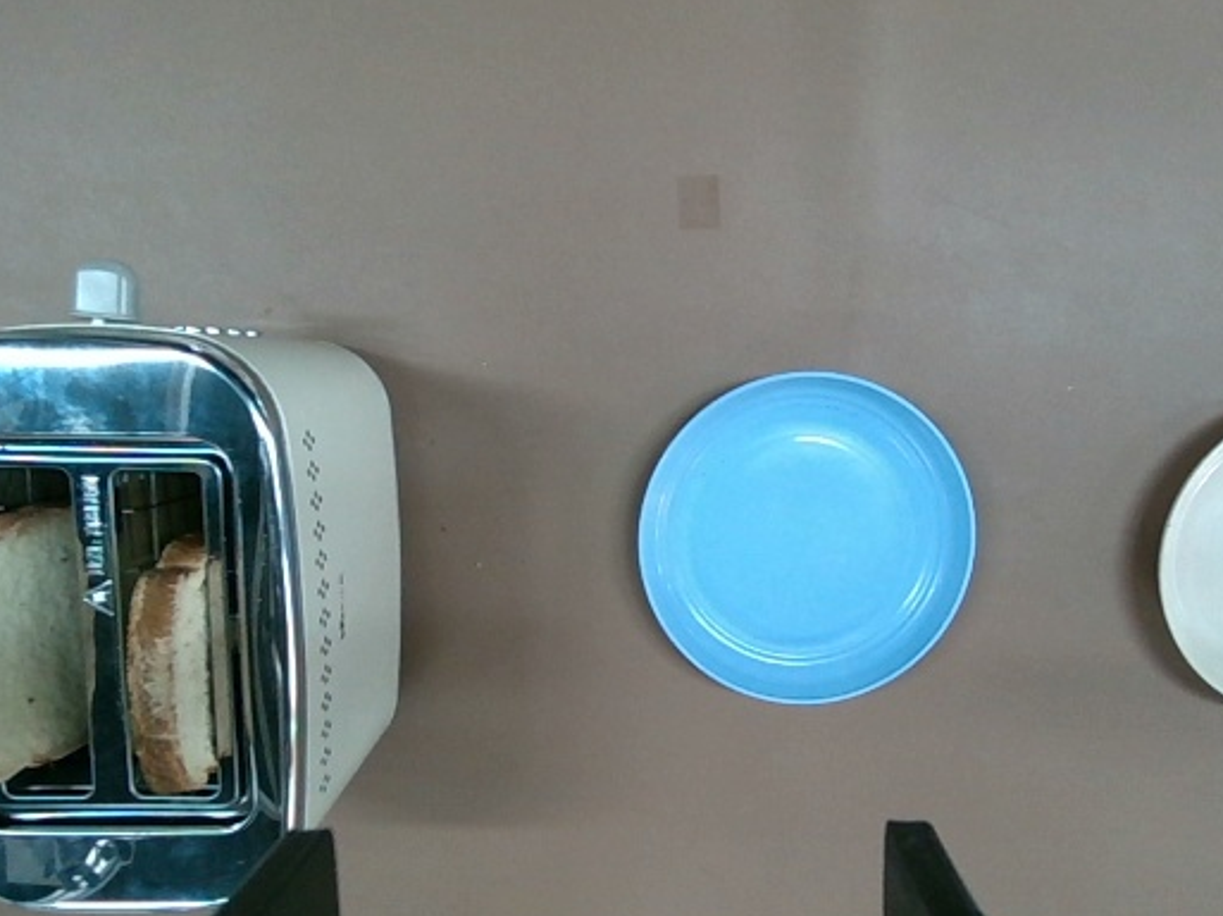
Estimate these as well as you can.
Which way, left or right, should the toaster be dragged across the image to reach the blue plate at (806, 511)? Right
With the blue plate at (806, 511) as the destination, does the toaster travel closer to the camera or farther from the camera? Farther
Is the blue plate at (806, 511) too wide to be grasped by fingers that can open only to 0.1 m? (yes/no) Yes
